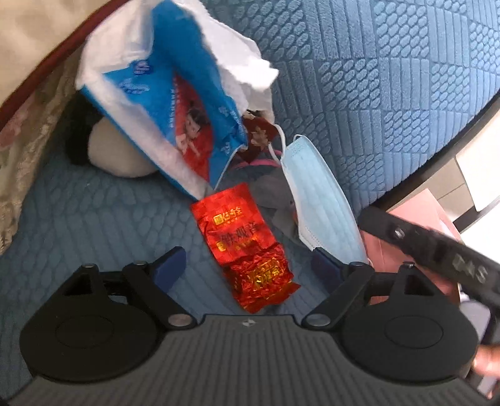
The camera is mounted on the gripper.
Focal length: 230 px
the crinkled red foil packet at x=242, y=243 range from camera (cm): 18.7
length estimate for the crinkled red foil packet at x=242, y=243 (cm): 10.1
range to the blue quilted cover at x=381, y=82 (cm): 18.2
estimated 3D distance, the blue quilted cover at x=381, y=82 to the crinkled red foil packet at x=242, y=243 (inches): 7.9
